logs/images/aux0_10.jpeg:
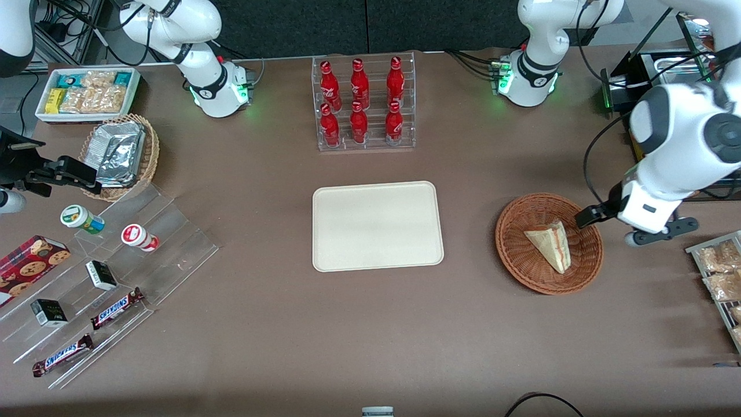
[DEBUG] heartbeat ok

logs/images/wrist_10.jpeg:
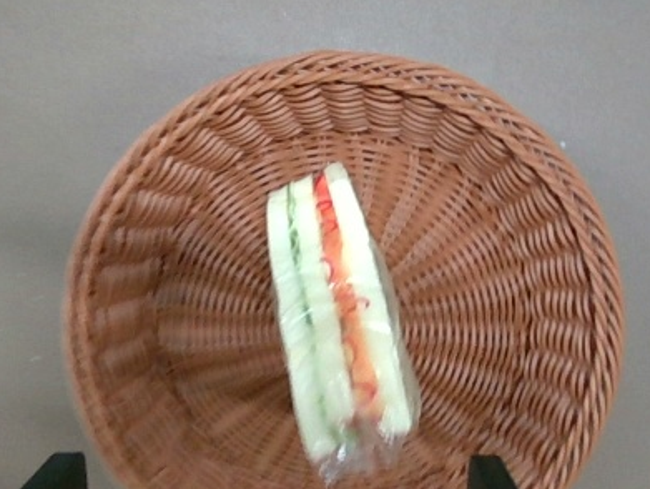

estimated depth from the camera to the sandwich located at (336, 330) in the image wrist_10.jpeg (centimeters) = 27.9
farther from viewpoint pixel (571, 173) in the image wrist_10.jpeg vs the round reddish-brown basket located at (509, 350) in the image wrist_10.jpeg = round reddish-brown basket located at (509, 350) in the image wrist_10.jpeg
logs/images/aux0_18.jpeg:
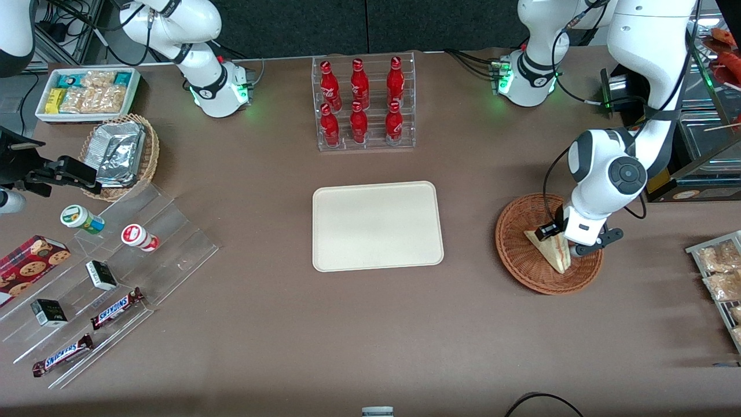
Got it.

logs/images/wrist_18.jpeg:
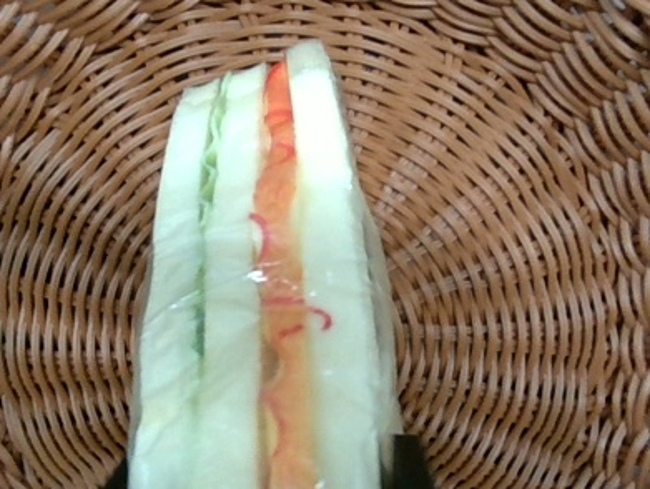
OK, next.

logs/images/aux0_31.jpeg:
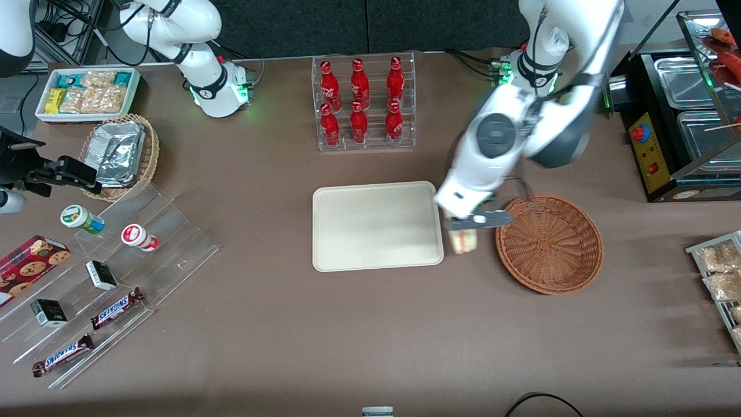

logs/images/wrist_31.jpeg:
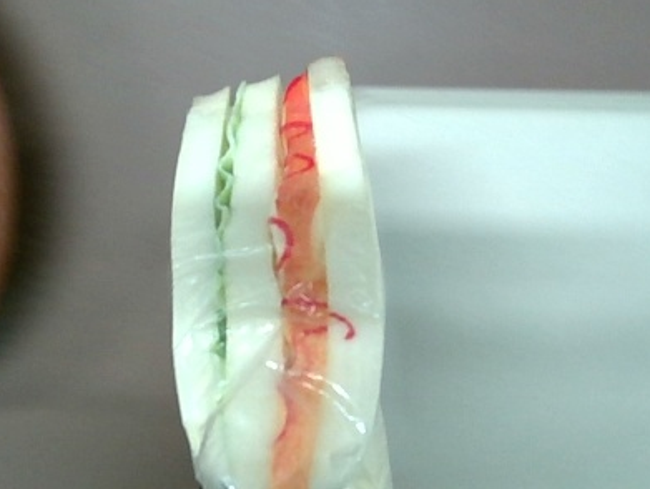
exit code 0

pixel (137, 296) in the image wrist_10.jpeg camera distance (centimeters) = 36.7
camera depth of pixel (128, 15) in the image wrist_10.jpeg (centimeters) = 36.7
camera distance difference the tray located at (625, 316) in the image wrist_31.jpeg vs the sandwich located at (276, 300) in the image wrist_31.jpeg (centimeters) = 21.5
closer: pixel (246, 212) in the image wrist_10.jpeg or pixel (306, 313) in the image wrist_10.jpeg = pixel (306, 313) in the image wrist_10.jpeg
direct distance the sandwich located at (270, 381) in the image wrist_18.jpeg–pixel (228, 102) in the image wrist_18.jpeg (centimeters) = 7.9
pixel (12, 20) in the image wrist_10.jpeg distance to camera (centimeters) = 36.9
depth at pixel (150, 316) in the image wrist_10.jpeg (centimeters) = 37.5
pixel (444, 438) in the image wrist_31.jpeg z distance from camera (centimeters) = 37.8
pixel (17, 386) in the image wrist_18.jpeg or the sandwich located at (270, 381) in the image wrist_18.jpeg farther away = pixel (17, 386) in the image wrist_18.jpeg
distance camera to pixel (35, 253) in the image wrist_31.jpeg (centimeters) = 36.8
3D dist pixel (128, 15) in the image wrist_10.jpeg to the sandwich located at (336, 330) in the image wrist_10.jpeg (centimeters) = 22.1
